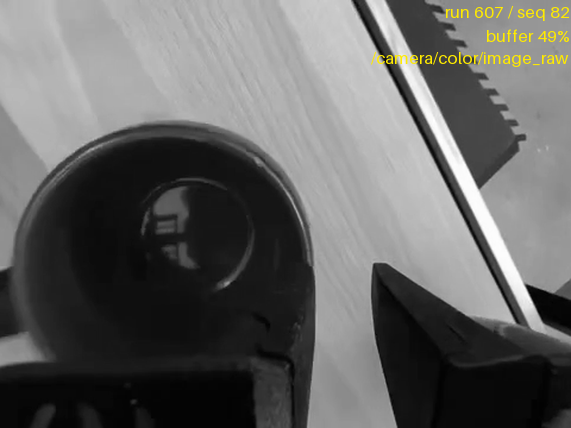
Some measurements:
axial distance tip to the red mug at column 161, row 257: 6.7 cm
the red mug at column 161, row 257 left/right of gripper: left
